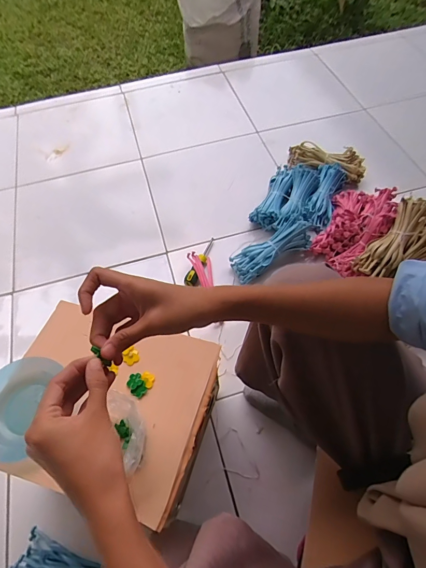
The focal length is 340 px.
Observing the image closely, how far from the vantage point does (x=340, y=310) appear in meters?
0.338

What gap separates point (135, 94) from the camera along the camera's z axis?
4.170 feet

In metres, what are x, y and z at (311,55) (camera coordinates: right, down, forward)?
(0.374, -0.869, 1.307)

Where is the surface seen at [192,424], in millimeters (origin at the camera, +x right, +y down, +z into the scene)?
(-27, 186, 453)

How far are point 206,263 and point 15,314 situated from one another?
45.5cm

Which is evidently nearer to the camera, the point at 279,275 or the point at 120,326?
the point at 120,326

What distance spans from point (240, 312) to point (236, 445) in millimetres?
431

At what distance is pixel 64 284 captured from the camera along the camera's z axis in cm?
80.9

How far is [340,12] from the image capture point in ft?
5.883

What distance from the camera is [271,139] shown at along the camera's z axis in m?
1.114

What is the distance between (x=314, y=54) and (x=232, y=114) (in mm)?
422

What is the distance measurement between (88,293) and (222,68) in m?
1.278

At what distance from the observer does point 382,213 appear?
740 millimetres

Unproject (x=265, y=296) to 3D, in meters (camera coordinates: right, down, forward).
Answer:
(0.050, 0.012, 0.328)

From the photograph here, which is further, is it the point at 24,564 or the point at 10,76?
the point at 10,76

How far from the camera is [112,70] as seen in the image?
1.787 m

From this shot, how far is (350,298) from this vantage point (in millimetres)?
340

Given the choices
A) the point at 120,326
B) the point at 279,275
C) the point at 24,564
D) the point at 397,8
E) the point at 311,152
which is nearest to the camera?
the point at 120,326

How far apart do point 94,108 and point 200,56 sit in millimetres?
682

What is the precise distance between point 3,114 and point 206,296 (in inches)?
51.22

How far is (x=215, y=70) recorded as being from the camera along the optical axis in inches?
50.54

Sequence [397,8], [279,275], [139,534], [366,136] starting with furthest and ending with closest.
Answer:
[397,8] → [366,136] → [279,275] → [139,534]

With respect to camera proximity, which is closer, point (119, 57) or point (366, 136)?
point (366, 136)
